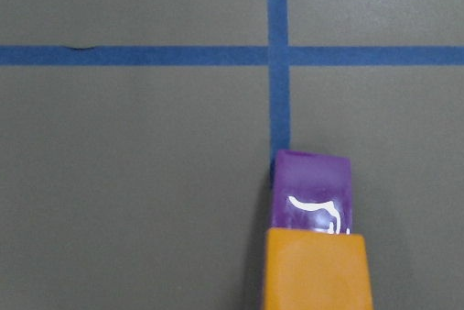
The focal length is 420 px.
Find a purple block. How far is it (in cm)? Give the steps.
Location: (311, 182)
Edge pixels: (274, 188), (350, 195)
Size in pixels = √((350 - 274)² + (195 - 188)²) = 76 px
True size ≈ 3.0 cm
Distance from the camera = focal length × true size / size in pixels = 420 × 3.0 / 76 = 16.6 cm
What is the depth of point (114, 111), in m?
0.197
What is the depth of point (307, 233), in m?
0.144
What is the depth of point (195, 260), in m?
0.186
